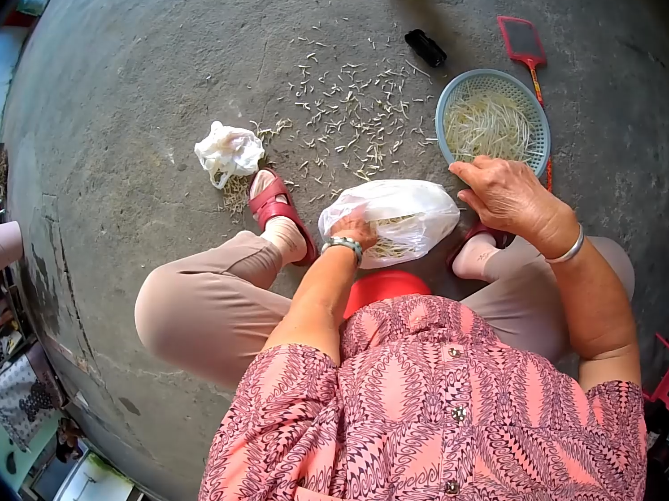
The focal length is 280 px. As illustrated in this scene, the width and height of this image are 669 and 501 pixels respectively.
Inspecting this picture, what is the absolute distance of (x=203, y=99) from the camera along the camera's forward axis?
2.048ft

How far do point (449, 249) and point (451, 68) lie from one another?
1.560 feet

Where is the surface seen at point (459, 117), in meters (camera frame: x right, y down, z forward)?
(0.284, -0.313, 0.538)

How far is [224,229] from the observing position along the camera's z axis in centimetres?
71.3

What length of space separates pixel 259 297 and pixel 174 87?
73.8 centimetres

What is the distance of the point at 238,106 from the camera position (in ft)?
2.033

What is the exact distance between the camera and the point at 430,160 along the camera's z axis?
1.987 feet

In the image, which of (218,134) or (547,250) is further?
(218,134)

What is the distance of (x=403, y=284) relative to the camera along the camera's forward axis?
63.7 cm

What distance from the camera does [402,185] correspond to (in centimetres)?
57.1

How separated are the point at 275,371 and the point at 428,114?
2.044 feet

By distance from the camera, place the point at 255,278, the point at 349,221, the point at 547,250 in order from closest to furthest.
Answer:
the point at 547,250
the point at 255,278
the point at 349,221

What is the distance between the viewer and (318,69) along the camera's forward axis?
0.573 metres

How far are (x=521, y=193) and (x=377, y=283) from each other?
45.6 centimetres

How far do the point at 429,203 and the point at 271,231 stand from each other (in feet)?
1.131

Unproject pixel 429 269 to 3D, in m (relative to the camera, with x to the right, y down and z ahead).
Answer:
(0.249, 0.050, 0.697)

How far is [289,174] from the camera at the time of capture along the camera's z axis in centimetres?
65.0

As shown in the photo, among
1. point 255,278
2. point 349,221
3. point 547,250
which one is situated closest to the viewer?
point 547,250

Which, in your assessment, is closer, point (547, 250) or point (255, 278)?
point (547, 250)

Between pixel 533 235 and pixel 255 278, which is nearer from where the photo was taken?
pixel 533 235

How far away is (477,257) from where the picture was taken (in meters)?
0.558

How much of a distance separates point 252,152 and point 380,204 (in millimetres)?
333

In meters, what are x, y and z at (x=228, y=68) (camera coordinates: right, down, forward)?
(-0.303, -0.495, 0.593)
